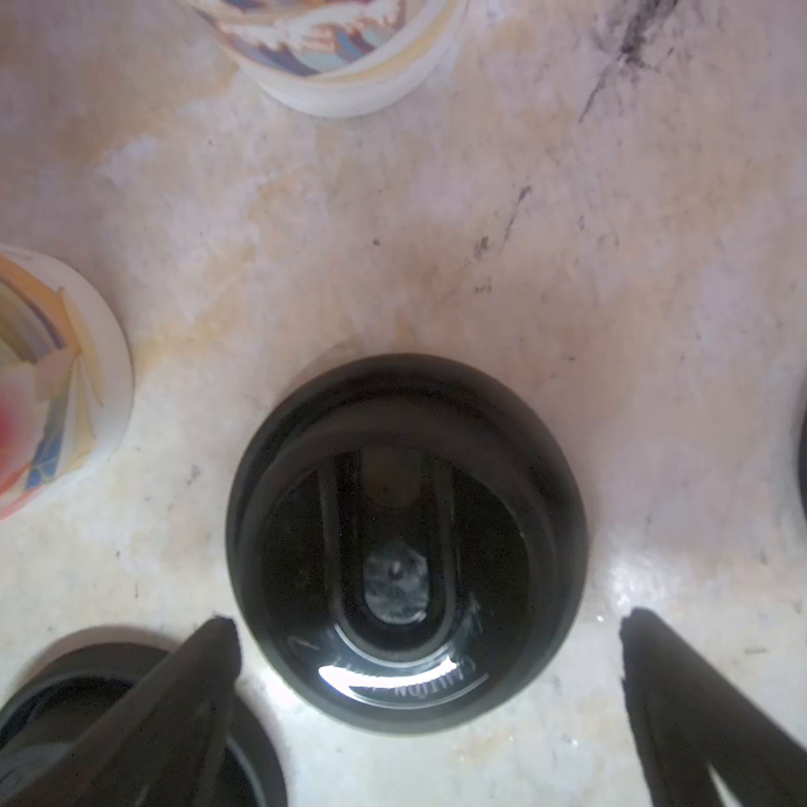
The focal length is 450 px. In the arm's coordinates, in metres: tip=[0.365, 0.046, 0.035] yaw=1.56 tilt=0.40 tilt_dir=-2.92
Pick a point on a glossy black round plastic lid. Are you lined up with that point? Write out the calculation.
Glossy black round plastic lid: pixel (409, 525)
Spot straight below the gripper: (430, 632)
Error right in the image ≈ -0.005 m
Error up in the image ≈ 0.023 m
Image right, in the arm's axes = (cos(yaw), sin(yaw)) = (cos(1.56), sin(1.56)) = (0.011, 1.000)
Image up, in the arm's axes = (-sin(yaw), cos(yaw)) = (-1.000, 0.011)
Move = error right × image right + error up × image up = -0.005 × (0.011, 1.000) + 0.023 × (-1.000, 0.011) = (-0.023, -0.005) m
Target = tip + move = (0.365, 0.046) + (-0.023, -0.005) = (0.342, 0.041) m
Length of the move = √((-0.023)² + (-0.005)²) = 0.024 m
Lined up (within 0.02 m)? 0.024 ≥ 0.02, so no
